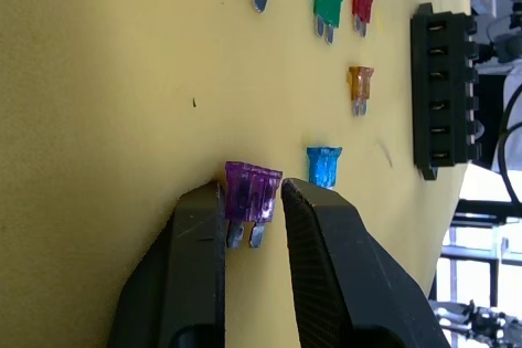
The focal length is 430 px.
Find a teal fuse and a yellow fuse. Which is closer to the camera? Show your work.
Teal fuse: at (323, 156), depth ≈ 13.4 cm
Yellow fuse: at (360, 75), depth ≈ 16.8 cm
Comparison: 13.4 < 16.8
Closer: teal fuse
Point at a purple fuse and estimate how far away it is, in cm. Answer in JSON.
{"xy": [252, 183], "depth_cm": 9.6}
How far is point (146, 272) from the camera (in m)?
0.073
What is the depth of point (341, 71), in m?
0.161
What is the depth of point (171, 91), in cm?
8.3
